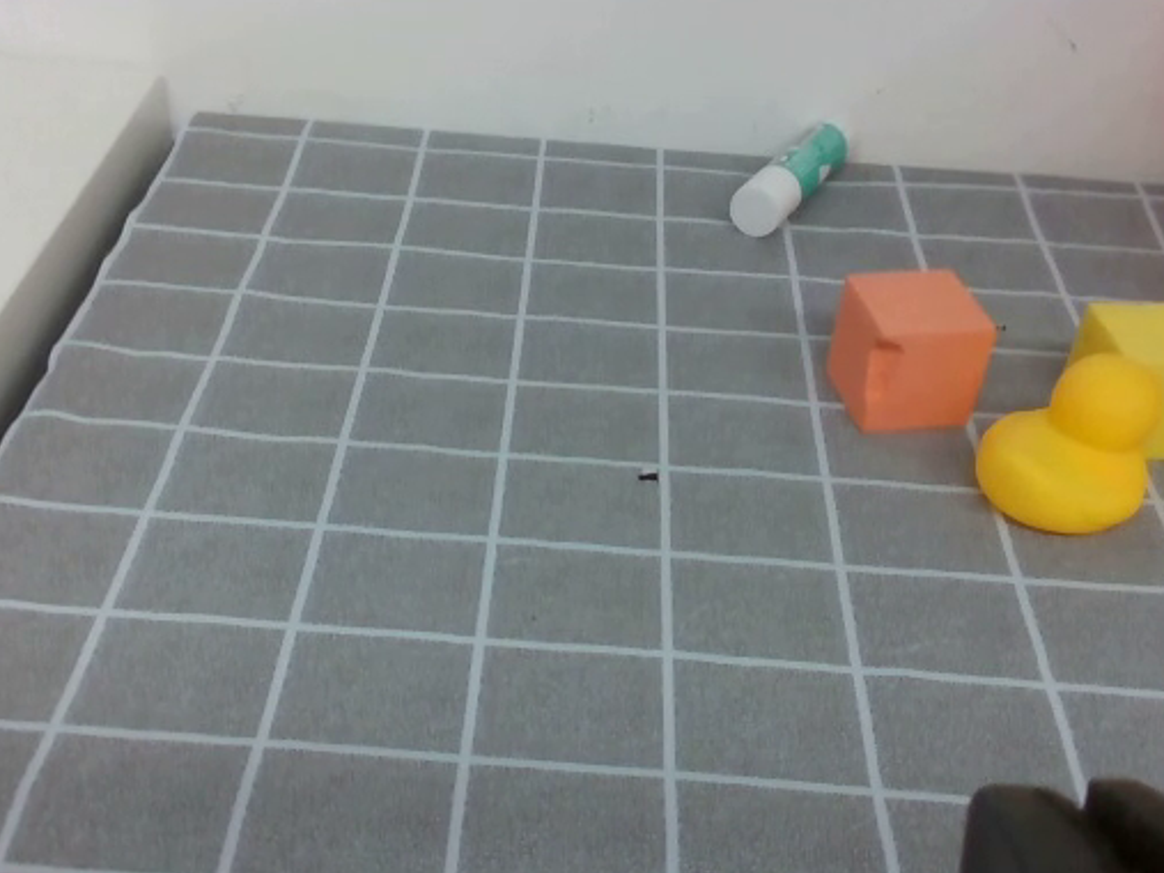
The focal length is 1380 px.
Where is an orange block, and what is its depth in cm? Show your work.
Pixel: (912, 334)
Edges: (829, 351), (990, 351)
Size in pixels = 990 − 829 = 161 px
Real size ≈ 5.1 cm
Distance from the camera = focal length × real size ÷ size in pixels = 1380 × 5.1 ÷ 161 = 43.7 cm
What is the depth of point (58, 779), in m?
0.328
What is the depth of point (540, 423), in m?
0.442
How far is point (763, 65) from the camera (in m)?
0.568
